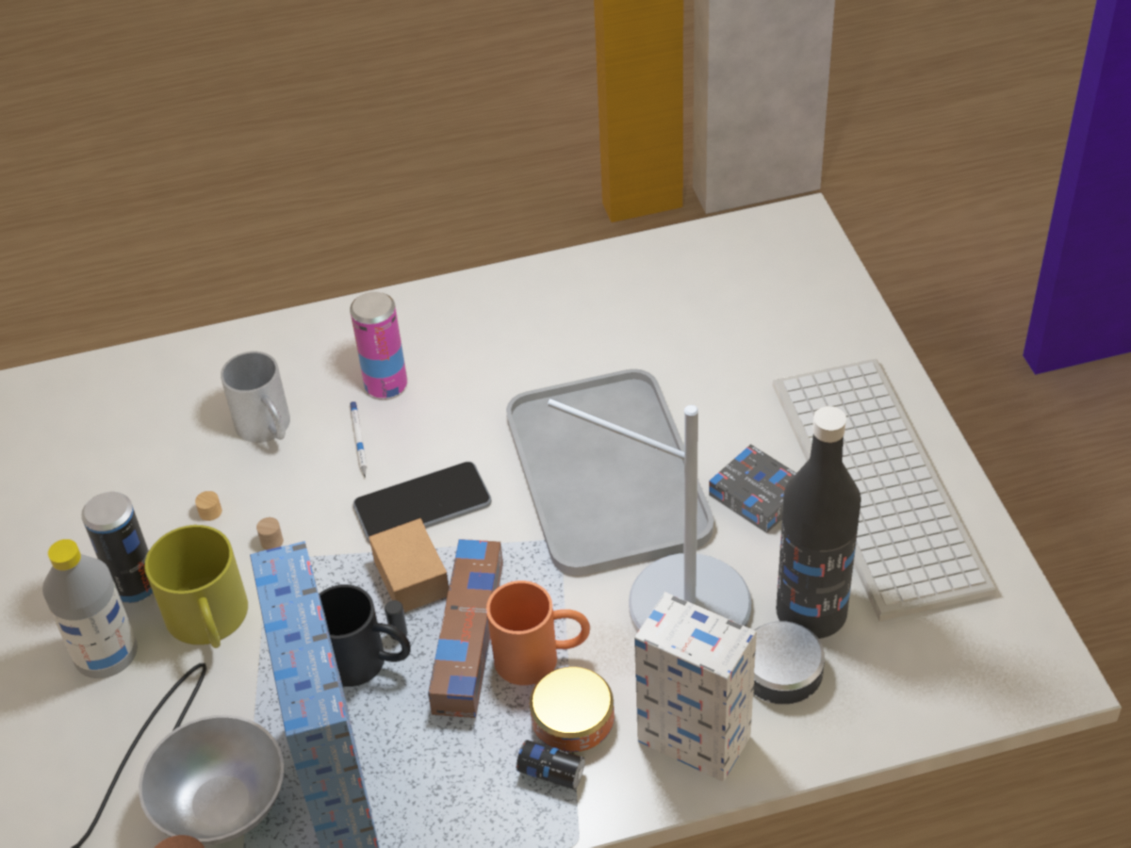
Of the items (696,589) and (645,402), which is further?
(645,402)

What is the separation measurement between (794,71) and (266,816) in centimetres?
184.1

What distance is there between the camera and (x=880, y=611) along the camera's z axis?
5.969 feet

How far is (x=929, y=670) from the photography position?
1.784 metres

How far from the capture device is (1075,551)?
8.817ft

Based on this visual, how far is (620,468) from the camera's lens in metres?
1.984

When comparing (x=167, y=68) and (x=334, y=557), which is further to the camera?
(x=167, y=68)

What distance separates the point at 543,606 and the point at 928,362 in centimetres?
138.9

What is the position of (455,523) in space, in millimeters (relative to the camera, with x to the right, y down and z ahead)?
(-123, 112, 1946)

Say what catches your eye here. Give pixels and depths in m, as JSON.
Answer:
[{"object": "mug", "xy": [362, 644], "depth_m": 1.760}, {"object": "battery", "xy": [550, 764], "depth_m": 1.693}]

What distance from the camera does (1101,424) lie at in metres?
2.862

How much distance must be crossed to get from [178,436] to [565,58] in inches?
71.10

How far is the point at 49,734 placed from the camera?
1.782 metres

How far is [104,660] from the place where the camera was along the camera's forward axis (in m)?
1.806

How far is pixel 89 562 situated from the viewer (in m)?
1.747

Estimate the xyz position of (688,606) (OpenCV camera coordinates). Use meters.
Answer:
(0.116, 0.172, 1.631)

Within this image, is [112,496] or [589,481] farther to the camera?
[589,481]

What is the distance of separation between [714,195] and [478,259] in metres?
0.458
